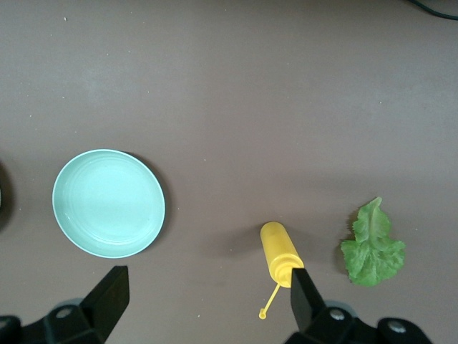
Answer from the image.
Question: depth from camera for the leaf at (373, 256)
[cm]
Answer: That's 51 centimetres.

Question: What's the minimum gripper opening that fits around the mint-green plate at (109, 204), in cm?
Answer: Probably around 20 centimetres.

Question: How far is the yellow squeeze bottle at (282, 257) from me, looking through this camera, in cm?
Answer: Approximately 38 centimetres.

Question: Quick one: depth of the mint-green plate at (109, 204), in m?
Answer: 0.50 metres.

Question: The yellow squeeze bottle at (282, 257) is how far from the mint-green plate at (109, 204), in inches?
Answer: It comes to 13 inches.

